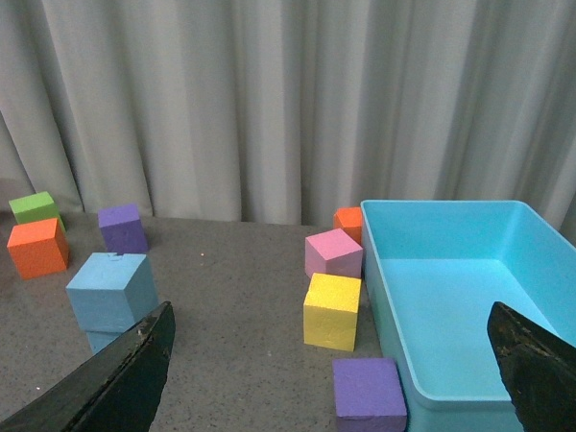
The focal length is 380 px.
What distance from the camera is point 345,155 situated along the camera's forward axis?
25.65 inches

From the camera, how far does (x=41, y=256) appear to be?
56.4 cm

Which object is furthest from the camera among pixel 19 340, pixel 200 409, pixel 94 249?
pixel 94 249

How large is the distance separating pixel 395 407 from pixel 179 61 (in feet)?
1.775

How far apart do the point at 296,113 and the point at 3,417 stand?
0.529 meters

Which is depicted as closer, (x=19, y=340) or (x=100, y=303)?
(x=100, y=303)

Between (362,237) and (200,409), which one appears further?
(362,237)

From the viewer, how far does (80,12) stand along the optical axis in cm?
54.6

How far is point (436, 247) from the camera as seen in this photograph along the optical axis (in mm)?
591

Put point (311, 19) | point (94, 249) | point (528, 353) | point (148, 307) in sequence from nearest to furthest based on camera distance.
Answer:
point (528, 353), point (148, 307), point (311, 19), point (94, 249)

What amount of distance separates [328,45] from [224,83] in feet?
0.571

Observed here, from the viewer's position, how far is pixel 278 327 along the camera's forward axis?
47.6 cm

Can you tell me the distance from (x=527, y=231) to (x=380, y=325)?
277 mm

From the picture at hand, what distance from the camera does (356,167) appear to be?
25.80 inches

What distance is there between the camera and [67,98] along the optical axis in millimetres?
606

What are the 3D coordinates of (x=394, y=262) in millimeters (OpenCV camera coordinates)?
(166, 73, 594)

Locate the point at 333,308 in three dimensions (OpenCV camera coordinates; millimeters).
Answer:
(50, 101, 413)

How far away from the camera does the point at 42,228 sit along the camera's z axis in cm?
58.0

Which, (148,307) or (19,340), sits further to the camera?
(19,340)

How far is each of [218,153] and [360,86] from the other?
10.13 inches

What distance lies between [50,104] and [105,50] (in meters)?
0.169

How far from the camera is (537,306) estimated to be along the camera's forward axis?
0.498 metres

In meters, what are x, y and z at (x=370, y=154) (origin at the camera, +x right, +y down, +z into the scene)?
(0.143, -0.108, 0.668)
